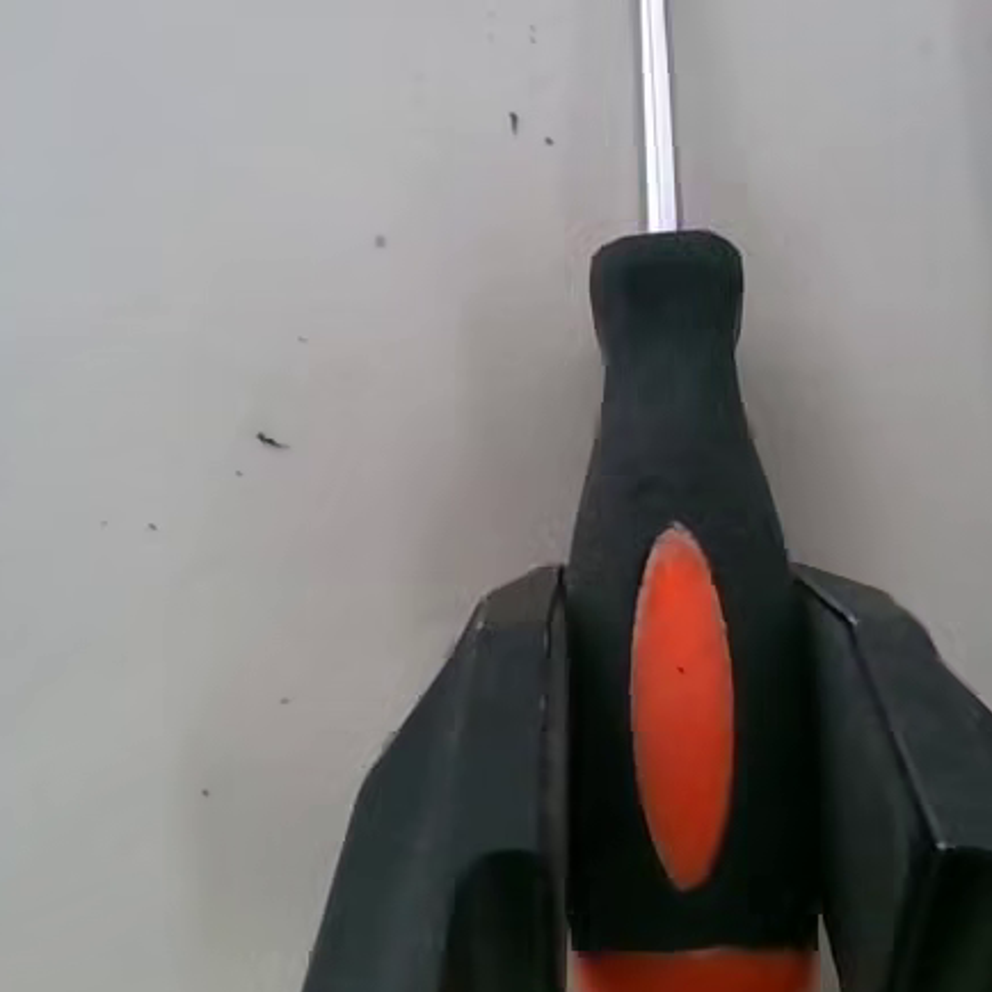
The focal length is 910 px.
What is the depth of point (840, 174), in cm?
11.7
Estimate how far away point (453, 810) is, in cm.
6.1
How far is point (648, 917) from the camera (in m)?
0.075
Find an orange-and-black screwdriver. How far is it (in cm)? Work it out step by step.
Location: (684, 664)
Opposite edges: (574, 533), (780, 531)
Apparent size = √((780 − 574)² + (533 − 531)²) = 206 px
True size ≈ 1.9 cm
Distance = focal length × true size ÷ apparent size = 910 × 1.9 ÷ 206 = 8.4 cm
